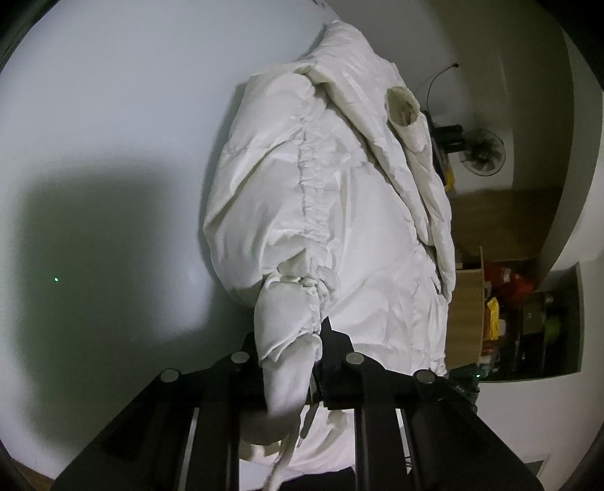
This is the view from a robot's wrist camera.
1. What's the z-distance of the spot at pixel [210, 64] from the camera? Tell me briefly.
11.4 cm or so.
2. What distance is the spot at pixel [201, 178] from the camera at? Tell me briefly.
Close to 11.4 cm.
3. Estimate depth: the spot at pixel [212, 163]. Tell me briefly.
It's roughly 11.9 cm from the lens.
4. What's the depth of the spot at pixel [322, 282] in this frame? Tell me briefly.
It's 10.4 cm away.
5. Work out how far the spot at pixel [252, 220] is from the camera's viewpoint. Tell me briefly.
Around 10.1 cm.
